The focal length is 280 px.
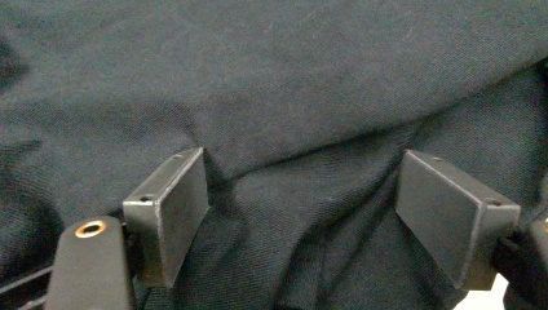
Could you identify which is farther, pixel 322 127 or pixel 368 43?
pixel 368 43

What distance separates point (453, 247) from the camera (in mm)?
73

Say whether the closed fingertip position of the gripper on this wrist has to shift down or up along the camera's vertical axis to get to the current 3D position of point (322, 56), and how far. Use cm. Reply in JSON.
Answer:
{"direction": "up", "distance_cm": 5.0}

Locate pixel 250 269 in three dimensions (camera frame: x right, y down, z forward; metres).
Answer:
(-0.007, 0.036, 0.089)

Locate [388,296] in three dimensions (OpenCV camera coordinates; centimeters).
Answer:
(3.7, 4.5, 8.9)

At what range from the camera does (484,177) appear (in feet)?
0.324

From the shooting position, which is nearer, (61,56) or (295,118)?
(295,118)

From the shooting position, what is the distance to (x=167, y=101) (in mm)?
113

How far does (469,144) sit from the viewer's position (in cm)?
10.5

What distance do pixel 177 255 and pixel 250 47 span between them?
0.104m

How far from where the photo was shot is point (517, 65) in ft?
0.323

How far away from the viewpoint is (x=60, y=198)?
0.328 feet

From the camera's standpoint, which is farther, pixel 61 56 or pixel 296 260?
pixel 61 56

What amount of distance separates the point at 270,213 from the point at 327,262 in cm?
2.5

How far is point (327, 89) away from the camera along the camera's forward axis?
106 millimetres

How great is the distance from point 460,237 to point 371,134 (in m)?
0.044

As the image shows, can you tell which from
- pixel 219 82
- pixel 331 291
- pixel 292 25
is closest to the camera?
pixel 331 291

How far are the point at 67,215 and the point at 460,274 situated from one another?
12.2 cm

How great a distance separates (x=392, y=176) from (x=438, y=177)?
0.022 metres

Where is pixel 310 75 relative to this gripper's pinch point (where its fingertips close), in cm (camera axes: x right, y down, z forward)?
(0.6, -3.9, 0.2)

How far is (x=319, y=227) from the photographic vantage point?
0.094 meters

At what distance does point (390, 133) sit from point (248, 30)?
0.306 ft

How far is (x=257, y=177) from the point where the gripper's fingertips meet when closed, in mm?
19

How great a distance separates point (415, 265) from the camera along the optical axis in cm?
9.2

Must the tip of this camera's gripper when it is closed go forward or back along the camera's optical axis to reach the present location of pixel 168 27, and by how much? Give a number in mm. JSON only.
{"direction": "forward", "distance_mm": 44}

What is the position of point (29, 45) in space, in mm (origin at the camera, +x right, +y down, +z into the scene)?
(-134, -60, 153)

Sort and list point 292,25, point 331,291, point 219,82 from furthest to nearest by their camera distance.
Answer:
point 292,25 → point 219,82 → point 331,291
